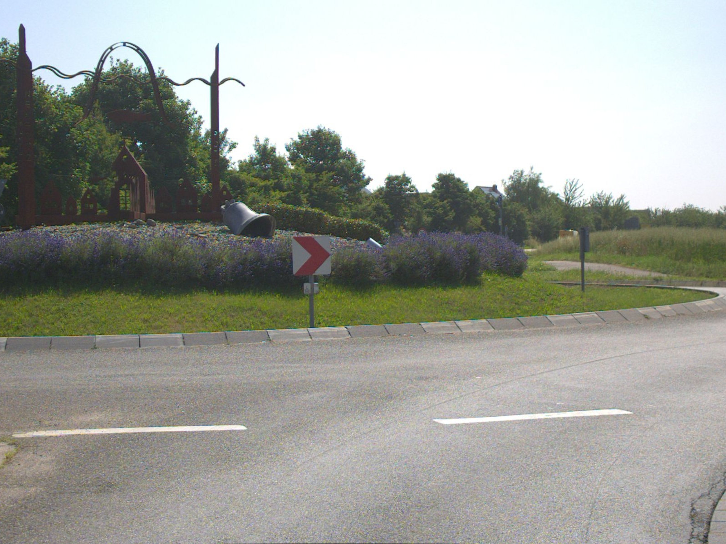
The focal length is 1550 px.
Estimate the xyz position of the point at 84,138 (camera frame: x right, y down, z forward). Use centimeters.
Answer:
(-1084, -519, 6036)

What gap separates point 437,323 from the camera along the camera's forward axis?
19266mm

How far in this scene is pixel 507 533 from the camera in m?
7.64

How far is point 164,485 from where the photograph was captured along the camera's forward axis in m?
8.94

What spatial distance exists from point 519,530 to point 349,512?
978 millimetres

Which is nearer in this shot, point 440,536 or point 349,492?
point 440,536

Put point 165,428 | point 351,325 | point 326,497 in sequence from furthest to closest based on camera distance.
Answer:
point 351,325
point 165,428
point 326,497

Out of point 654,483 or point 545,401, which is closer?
point 654,483

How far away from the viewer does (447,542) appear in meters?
7.51

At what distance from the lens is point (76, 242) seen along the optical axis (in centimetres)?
2226

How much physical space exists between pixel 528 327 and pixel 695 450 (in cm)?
938

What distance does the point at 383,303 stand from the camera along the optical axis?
2209 cm

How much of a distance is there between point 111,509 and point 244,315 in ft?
40.9

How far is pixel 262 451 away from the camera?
10.3 m

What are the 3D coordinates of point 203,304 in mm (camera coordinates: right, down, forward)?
(-2166, 435, 21092)

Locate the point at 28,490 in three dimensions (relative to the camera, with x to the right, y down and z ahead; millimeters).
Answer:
(-1934, 1255, 8951)

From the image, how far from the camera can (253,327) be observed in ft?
60.5

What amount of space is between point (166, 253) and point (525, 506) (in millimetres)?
14212

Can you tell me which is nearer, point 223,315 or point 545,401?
point 545,401

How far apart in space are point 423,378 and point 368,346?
316cm

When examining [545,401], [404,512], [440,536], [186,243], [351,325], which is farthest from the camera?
[186,243]

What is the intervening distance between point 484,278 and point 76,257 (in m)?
6.75

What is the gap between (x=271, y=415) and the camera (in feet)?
39.2
